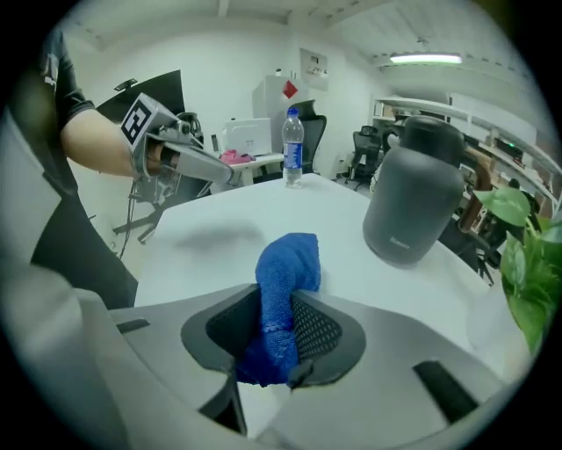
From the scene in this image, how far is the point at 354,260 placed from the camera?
19.5 centimetres

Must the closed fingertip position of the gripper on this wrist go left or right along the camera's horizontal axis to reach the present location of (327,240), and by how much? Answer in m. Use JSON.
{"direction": "right", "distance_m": 0.098}

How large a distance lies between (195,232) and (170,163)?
171 millimetres

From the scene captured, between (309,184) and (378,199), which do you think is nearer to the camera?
(378,199)

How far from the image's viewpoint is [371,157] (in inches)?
72.52

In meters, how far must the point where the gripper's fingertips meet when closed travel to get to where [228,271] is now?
0.115

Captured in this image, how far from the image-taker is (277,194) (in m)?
0.400

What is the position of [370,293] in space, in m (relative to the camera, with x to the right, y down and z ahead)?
(0.125, 0.101, 0.149)

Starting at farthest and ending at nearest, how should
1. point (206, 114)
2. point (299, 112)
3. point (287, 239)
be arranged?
point (206, 114) > point (299, 112) > point (287, 239)

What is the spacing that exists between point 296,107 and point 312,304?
145.9 cm

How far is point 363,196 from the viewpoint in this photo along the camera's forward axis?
37.6 centimetres

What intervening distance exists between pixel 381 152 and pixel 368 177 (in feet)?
1.931

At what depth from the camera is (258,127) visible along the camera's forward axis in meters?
0.777

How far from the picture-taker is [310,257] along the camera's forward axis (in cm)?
13.0

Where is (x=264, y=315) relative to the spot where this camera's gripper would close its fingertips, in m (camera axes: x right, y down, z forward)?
(-0.005, 0.022, -0.015)

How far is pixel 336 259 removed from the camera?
0.658ft

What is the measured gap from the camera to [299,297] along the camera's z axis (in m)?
0.090

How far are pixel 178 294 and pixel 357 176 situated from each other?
10.338ft

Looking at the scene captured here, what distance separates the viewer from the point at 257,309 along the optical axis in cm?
9.6

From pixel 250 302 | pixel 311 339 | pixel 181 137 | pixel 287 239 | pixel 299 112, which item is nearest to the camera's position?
pixel 311 339

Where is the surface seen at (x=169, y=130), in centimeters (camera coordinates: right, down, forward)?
(-15.8, -13.0, 13.6)

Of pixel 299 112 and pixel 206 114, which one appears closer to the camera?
pixel 299 112

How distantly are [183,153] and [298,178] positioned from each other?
33.9 centimetres

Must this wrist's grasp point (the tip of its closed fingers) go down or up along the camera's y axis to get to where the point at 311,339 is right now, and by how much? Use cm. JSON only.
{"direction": "down", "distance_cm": 2.2}

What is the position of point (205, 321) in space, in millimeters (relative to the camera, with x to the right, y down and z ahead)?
(-36, 49, 50)

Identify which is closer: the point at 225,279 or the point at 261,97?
the point at 225,279

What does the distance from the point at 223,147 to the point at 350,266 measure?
1918 millimetres
